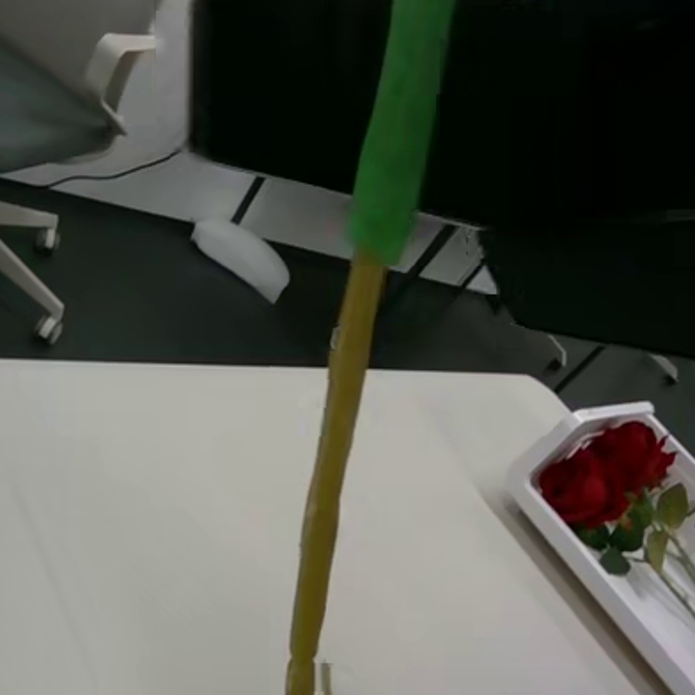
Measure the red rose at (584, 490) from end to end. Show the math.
Real span: about 7.8 cm
Opposite edges: (558, 461), (610, 520)
Span in the image = sqrt((610 - 558)^2 + (520 - 461)^2) = 79 px
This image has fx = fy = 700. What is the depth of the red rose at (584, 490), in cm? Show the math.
Distance = focal length * real span / span in the image = 700 * 7.8 / 79 = 69.1 cm
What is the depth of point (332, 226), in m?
2.767
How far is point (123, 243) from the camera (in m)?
2.136
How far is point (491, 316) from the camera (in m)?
3.623
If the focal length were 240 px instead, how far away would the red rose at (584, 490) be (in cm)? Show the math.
Distance = focal length * real span / span in the image = 240 * 7.8 / 79 = 23.7 cm
